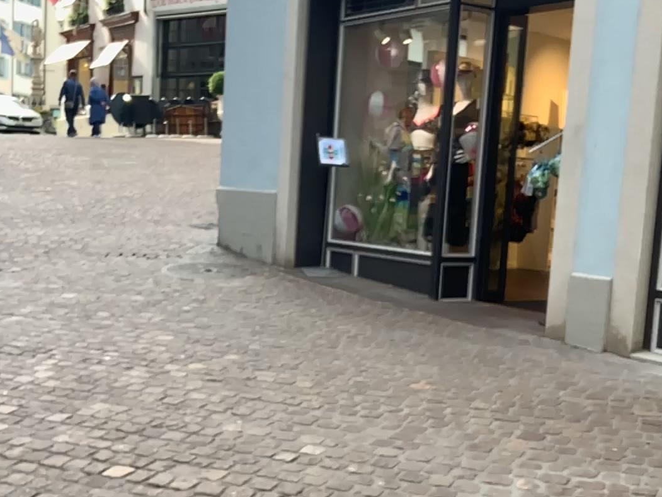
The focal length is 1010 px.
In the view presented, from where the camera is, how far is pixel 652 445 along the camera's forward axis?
380cm

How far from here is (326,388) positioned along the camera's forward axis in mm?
4595

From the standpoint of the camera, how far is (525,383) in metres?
4.71

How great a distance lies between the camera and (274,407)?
4.31 m

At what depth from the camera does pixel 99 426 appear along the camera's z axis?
13.3 ft
